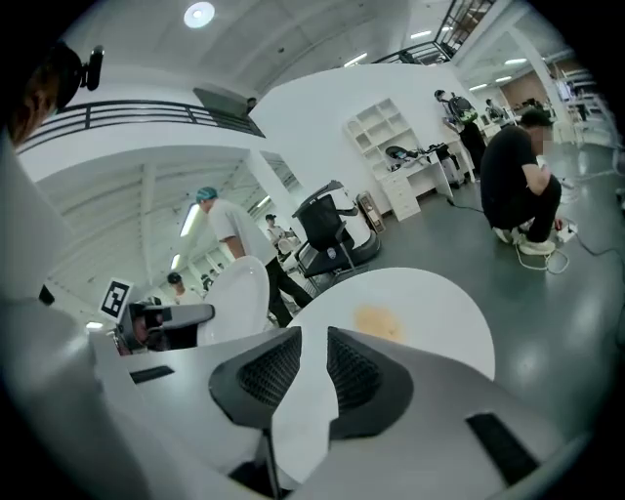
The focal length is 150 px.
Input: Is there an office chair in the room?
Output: Yes, there is a dark office chair in the room.
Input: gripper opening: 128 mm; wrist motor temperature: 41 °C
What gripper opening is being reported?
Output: 128 mm
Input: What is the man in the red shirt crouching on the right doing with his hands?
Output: The man crouching on the right is wearing a black shirt, not a red one, and his hands are hard to make out.
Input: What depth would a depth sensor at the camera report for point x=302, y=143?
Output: The picture puts point x=302, y=143 at a depth of 2.40 meters.
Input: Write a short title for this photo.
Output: Robot gripper in a busy workspace
